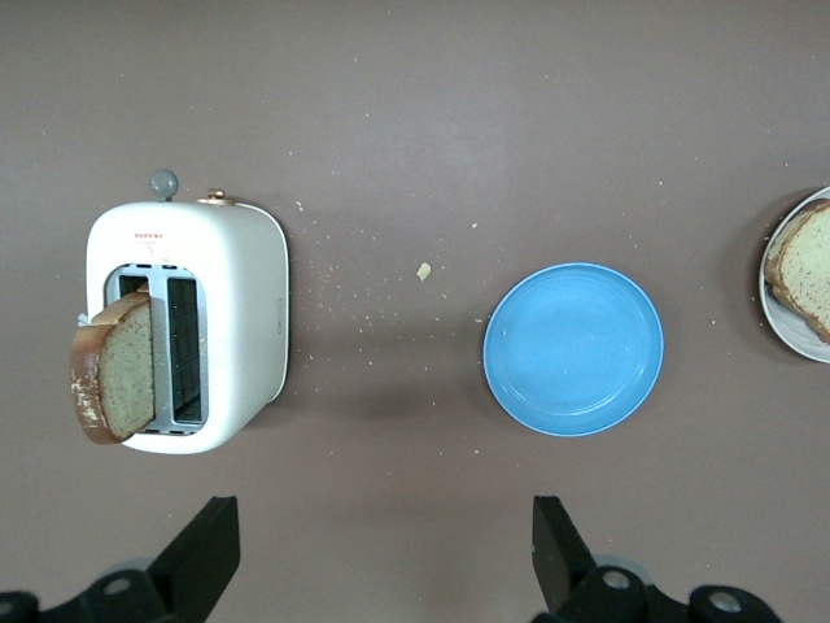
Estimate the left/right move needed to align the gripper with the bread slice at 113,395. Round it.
9 inches left
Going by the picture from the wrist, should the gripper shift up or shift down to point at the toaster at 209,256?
up
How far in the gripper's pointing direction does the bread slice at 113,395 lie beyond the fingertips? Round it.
8 inches
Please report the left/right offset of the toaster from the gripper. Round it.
6 inches left
